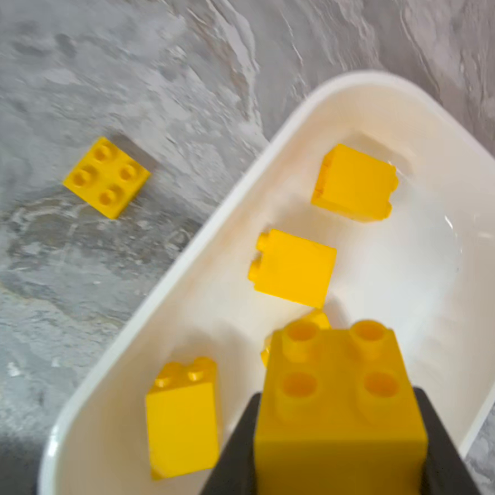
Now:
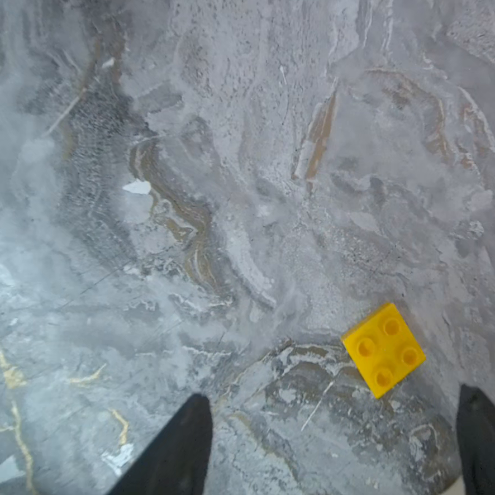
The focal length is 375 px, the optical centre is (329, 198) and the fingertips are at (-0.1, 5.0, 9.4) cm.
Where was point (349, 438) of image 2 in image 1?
[106, 264]
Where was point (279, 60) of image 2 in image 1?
out of view
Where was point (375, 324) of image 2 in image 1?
[86, 157]
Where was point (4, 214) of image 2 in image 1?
out of view
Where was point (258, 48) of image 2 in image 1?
out of view
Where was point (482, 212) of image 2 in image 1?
[179, 37]
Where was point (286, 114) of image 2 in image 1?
out of view
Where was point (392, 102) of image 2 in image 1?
out of view
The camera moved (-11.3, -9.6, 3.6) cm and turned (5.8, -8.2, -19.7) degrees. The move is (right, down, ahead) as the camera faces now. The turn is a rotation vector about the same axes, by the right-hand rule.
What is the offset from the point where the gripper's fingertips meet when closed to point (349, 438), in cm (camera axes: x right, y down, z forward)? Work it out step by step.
Same point in image 1: (106, 264)
Lens distortion: small
With the camera's turn undone = (106, 264) rotated by (-5.8, 8.2, 19.7) degrees = (156, 231)
Parallax in y = 231 − 438 = -207 px
Pixels from centre = 231 − 198 = 33 px
Depth = (focal length × move down − pixels from centre × move ahead) / parallax = (375 × (-9.6) − 33 × 3.6) / (-207) = (-3600 − 118.8) / (-207) = -3718.8 / (-207) = 18.0 cm
Right of the camera ≈ 1.0 cm
Down from the camera ≈ 10.8 cm
Offset = (right, down, depth) − fingertips = (1.0, 10.8, 18.0) − (-0.1, 5.0, 9.4) = (1.1, 5.8, 8.6) cm
Between the fingers? no
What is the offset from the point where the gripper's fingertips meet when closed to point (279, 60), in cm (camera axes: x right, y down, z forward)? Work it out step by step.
Same point in image 1: out of view, so can't triangulate
Estimated depth ≈ 20.5 cm
Right of the camera ≈ -2.7 cm
Down from the camera ≈ -7.1 cm
Offset = (right, down, depth) − fingertips = (-2.7, -7.1, 20.5) − (-0.1, 5.0, 9.4) = (-2.6, -12.1, 11.1) cm
Between the fingers? no
